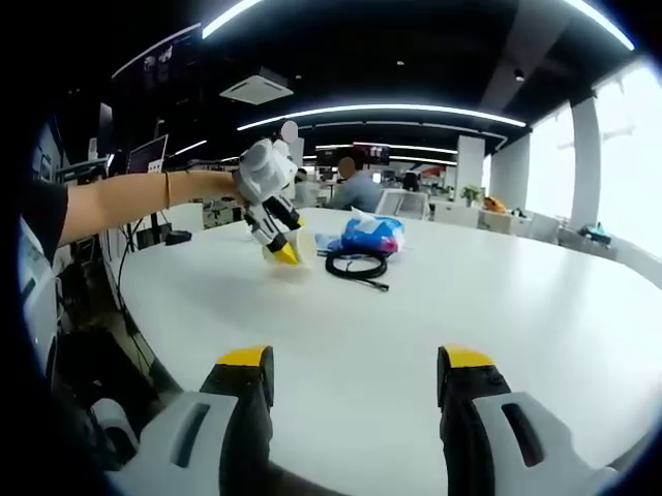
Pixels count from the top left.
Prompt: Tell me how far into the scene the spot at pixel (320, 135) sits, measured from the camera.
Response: About 216.6 in.

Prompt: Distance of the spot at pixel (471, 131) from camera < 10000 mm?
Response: yes

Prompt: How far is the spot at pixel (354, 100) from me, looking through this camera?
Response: About 146.2 in from the camera.

